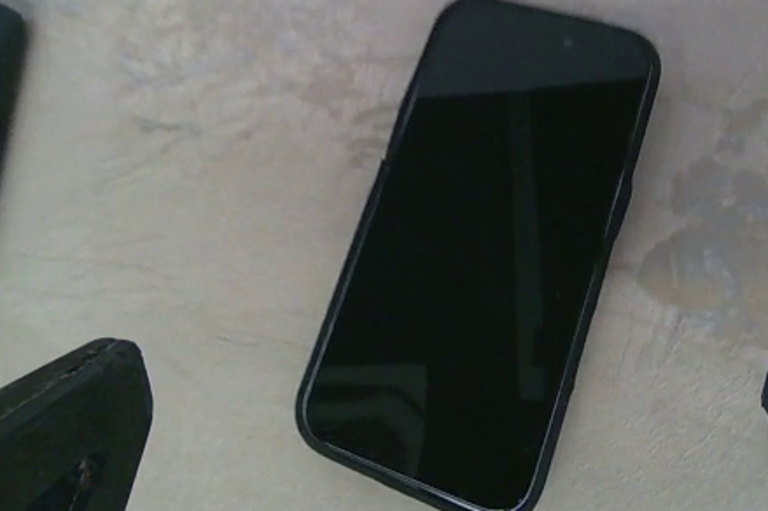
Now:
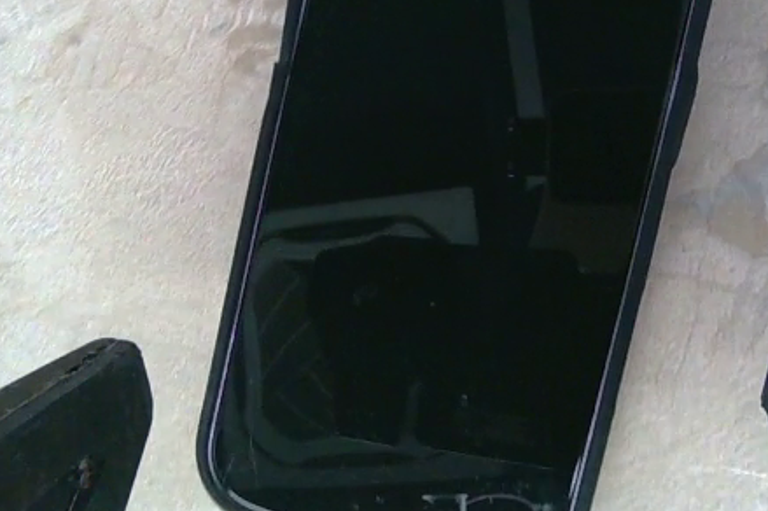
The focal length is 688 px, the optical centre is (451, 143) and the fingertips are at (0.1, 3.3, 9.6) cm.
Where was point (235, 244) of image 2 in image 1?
[338, 273]
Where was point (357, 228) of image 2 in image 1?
[416, 272]
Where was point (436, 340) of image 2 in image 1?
[460, 340]
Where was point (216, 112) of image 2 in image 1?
[333, 189]
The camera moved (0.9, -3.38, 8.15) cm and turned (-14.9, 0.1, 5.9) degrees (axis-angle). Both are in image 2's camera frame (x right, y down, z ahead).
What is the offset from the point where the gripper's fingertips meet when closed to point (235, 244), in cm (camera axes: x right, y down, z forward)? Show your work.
Match in image 1: (338, 273)
Lens distortion: small
Without the rotation = (338, 273) rotated by (14.9, -0.1, -5.9) degrees = (343, 104)
Parallax in y = 104 - 244 = -140 px
Pixels from centre = 104 - 143 = -39 px
Depth = (focal length * move down - pixels from centre * move ahead) / parallax = (688 * (-3.38) - (-39) * 8.15) / (-140) = (-2325.44 - (-317.85)) / (-140) = -2007.59 / (-140) = 14.3 cm
Right of the camera = (x - centre x) * depth / focal length = (235 - 451) * 14.3 / 688 = -4.5 cm
Down from the camera = (y - centre y) * depth / focal length = (244 - 143) * 14.3 / 688 = 2.1 cm
From the fingertips = (right, down, depth) - fingertips = (-4.5, 2.1, 14.3) - (0.1, 3.3, 9.6) = (-4.6, -1.2, 4.7) cm
Would closing now pinch that exact spot? no
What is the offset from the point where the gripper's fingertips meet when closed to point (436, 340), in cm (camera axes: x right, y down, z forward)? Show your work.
Match in image 1: (460, 340)
Lens distortion: small
Without the rotation = (460, 340) rotated by (14.9, -0.1, -5.9) degrees = (469, 154)
Parallax in y = 154 - 340 = -186 px
Pixels from centre = 154 - 143 = 11 px
Depth = (focal length * move down - pixels from centre * move ahead) / parallax = (688 * (-3.38) - 11 * 8.15) / (-186) = (-2325.44 - 89.65) / (-186) = -2415.09 / (-186) = 13.0 cm
Right of the camera = (x - centre x) * depth / focal length = (436 - 451) * 13.0 / 688 = -0.3 cm
Down from the camera = (y - centre y) * depth / focal length = (340 - 143) * 13.0 / 688 = 3.7 cm
From the fingertips = (right, down, depth) - fingertips = (-0.3, 3.7, 13.0) - (0.1, 3.3, 9.6) = (-0.4, 0.4, 3.4) cm
Would closing now pinch that exact spot? no
